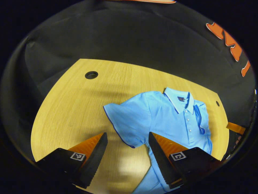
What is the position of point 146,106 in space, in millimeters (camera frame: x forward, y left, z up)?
(275, -58, -35)

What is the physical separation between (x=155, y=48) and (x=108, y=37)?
0.666ft

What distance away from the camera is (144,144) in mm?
202

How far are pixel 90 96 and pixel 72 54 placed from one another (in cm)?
32.2

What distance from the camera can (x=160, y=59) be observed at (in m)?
0.358

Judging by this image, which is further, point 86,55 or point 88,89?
point 86,55

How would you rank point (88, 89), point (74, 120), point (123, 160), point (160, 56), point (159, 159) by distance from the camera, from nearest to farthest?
point (159, 159)
point (123, 160)
point (74, 120)
point (88, 89)
point (160, 56)

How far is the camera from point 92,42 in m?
0.296

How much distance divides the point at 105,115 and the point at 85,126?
0.073m

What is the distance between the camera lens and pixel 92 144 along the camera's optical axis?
0.099m

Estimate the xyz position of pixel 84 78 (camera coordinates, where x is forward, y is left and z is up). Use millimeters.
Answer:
(317, 184, 86)

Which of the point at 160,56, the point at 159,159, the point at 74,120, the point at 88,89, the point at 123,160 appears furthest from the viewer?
the point at 160,56

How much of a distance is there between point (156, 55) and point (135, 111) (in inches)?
11.66

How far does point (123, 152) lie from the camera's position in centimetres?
18.0

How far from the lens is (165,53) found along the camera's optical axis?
1.021ft

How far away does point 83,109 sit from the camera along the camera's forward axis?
238 mm

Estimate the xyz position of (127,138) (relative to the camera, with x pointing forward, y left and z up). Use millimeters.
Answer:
(205, 3, -124)

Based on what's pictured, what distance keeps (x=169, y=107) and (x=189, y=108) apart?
0.108 m

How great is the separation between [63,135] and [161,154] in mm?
256

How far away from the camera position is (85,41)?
282mm

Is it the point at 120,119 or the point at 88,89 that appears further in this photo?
the point at 88,89

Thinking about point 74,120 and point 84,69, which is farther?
point 84,69

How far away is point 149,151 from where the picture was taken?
0.620 ft
